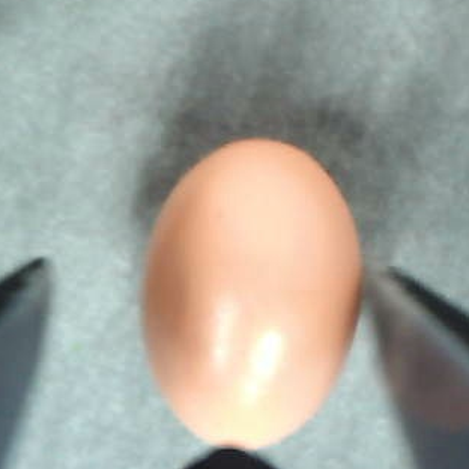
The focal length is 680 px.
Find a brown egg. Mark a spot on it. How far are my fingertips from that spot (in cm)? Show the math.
Where the fingertips would meet: at (220, 274), depth ≈ 13.4 cm
Brown egg: at (250, 310), depth ≈ 11.9 cm
Forward = object depth - fingertip depth = 11.9 - 13.4 = -1.5 cm
Right of the fingertips ≈ 0.5 cm
Down from the fingertips ≈ 0.3 cm
Distance = sqrt(forward^2 + right^2 + down^2) = sqrt((-1.5)^2 + 0.5^2 + 0.3^2) = 1.6 cm
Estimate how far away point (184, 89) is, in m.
0.158
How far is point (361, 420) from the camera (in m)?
0.153
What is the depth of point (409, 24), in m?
0.154
